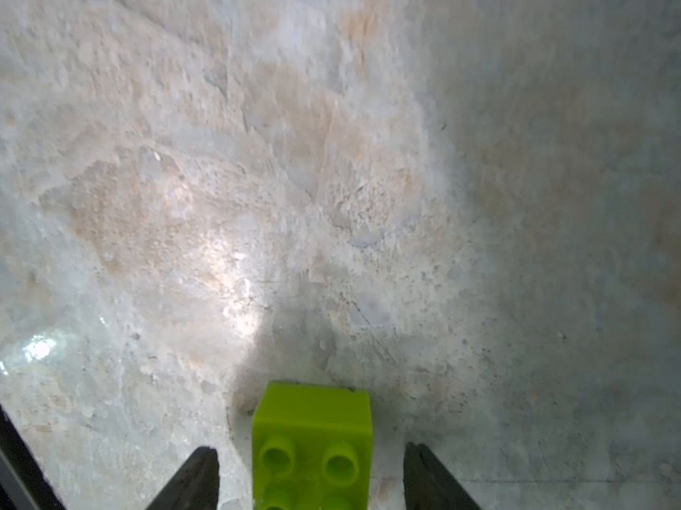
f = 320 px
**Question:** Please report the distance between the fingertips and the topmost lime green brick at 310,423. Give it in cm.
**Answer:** 1.9

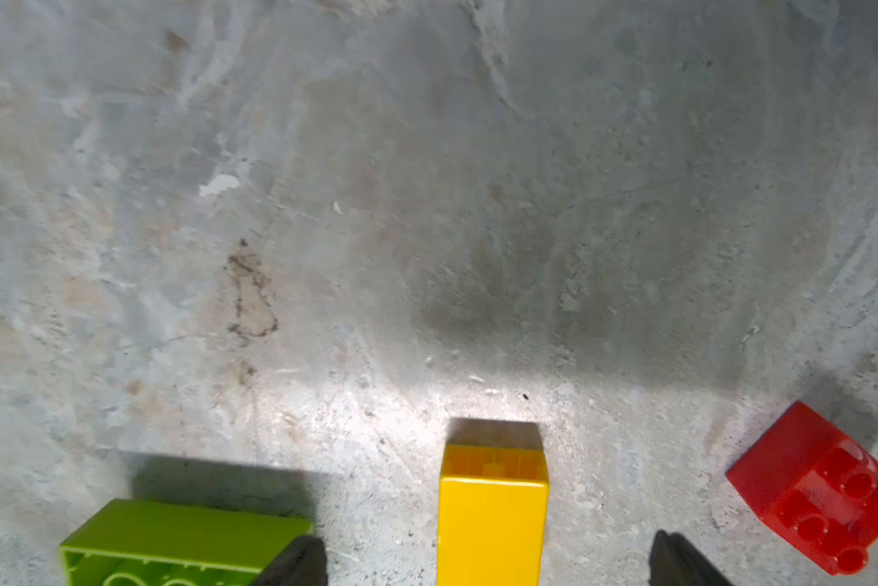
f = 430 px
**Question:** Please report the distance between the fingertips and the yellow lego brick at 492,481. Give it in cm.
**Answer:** 2.9

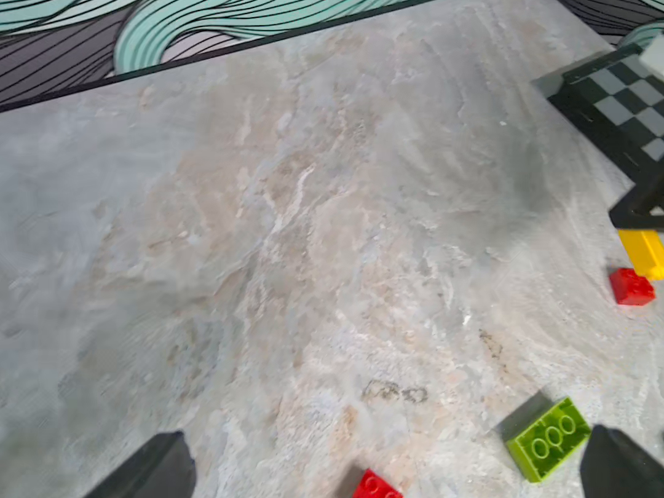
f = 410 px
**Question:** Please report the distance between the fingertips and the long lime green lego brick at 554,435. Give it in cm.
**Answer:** 30.6

